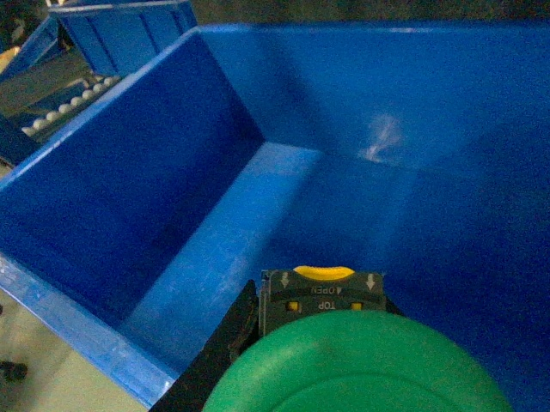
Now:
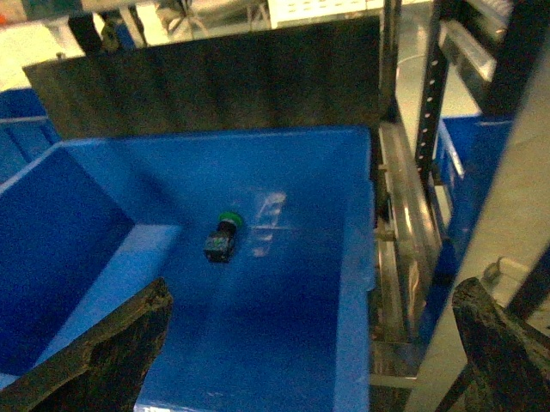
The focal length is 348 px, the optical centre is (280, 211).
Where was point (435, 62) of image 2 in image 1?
out of view
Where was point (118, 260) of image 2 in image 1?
[244, 181]
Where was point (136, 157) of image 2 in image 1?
[285, 53]
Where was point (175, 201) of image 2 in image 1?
[321, 118]
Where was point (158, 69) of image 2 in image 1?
out of view
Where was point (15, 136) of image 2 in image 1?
[147, 22]
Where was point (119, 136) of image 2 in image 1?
[266, 21]
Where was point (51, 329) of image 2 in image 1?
[172, 245]
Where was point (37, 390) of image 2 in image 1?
on the gripper
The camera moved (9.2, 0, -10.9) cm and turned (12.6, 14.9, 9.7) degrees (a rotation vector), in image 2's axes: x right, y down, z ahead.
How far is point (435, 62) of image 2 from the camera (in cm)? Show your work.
Same point in image 1: out of view, so can't triangulate
Depth ~ 79.7 cm
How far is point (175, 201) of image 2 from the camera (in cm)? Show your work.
Same point in image 1: (321, 118)
Lens distortion: small
Corrected for the turn = (321, 118) rotated by (-12.6, -14.9, -9.7) degrees = (221, 199)
Shift in x = 221 - 175 = 46 px
Pixels from centre = 221 - 280 = -59 px
Depth = (focal length * move right - pixels from centre * move ahead) / shift = (348 * 9.2 - (-59) * (-10.9)) / 46 = (3201.6 - 643.1) / 46 = 2558.5 / 46 = 55.6 cm
